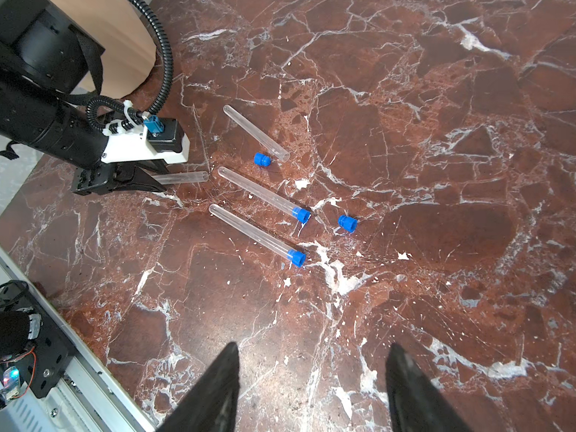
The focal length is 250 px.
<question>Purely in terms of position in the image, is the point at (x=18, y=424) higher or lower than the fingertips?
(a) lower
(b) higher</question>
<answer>a</answer>
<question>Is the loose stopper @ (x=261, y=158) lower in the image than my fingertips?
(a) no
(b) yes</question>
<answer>a</answer>
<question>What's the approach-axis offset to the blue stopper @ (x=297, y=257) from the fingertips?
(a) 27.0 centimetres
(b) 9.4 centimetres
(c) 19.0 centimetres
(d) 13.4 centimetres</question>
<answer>c</answer>
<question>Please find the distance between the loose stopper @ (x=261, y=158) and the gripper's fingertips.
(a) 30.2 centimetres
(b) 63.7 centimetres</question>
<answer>a</answer>
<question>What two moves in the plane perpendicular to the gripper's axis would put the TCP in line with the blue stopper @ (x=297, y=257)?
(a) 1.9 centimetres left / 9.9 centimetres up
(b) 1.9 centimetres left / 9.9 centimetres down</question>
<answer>b</answer>
